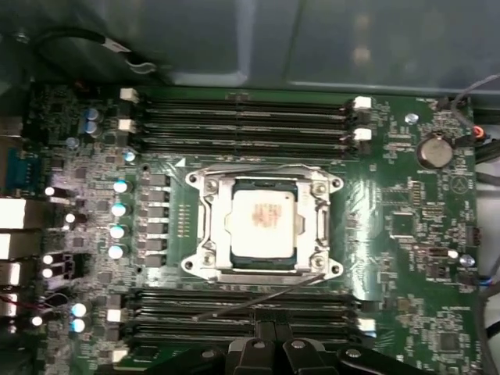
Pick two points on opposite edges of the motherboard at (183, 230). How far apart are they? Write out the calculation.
Physical size ≈ 28.6 cm
Edge pixels: (15, 230), (477, 230)
Size in pixels = 477 - 15 = 462 px
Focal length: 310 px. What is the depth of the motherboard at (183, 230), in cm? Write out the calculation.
Depth = focal length · physical size / size in pixels = 310 · 28.6 / 462 = 19.2 cm
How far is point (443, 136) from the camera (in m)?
0.202
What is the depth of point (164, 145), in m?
0.203
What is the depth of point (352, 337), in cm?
18.6
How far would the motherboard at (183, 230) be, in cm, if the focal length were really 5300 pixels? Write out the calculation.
Depth = focal length · physical size / size in pixels = 5300 · 28.6 / 462 = 328.1 cm
